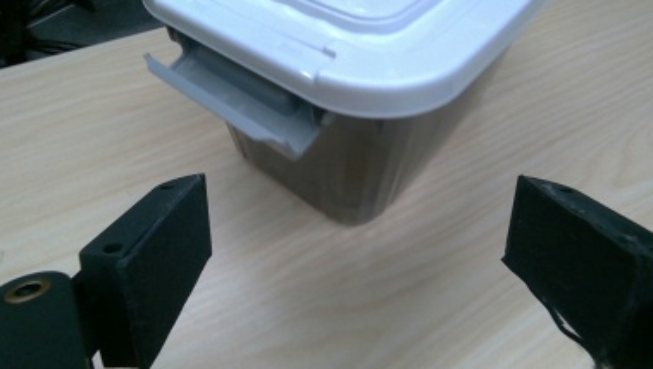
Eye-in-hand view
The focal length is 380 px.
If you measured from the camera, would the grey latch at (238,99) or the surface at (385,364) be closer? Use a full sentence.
Looking at the grey latch at (238,99) and the surface at (385,364), what sits nearer the lens is the grey latch at (238,99).
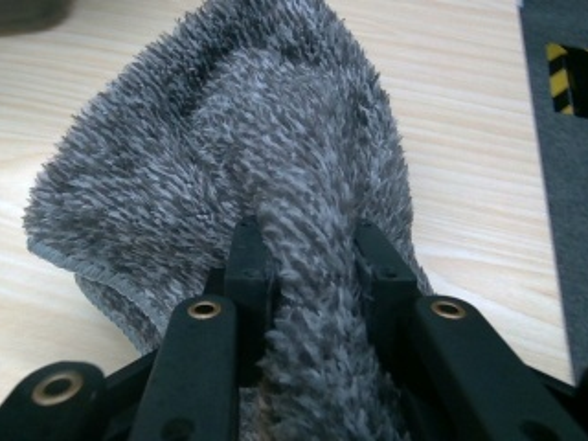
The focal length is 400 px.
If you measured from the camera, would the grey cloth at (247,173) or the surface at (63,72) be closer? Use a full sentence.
Looking at the grey cloth at (247,173) and the surface at (63,72), what sits nearer the lens is the grey cloth at (247,173).
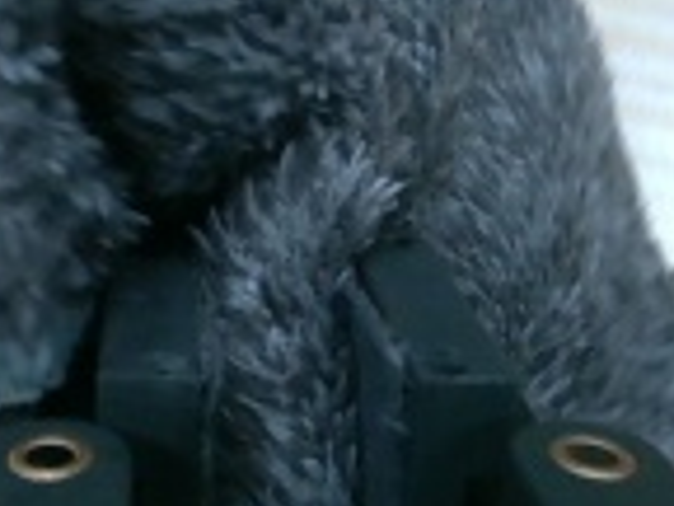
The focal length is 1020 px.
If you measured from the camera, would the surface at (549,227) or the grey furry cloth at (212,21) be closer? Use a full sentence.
Looking at the surface at (549,227) and the grey furry cloth at (212,21), what sits nearer the lens is the grey furry cloth at (212,21).
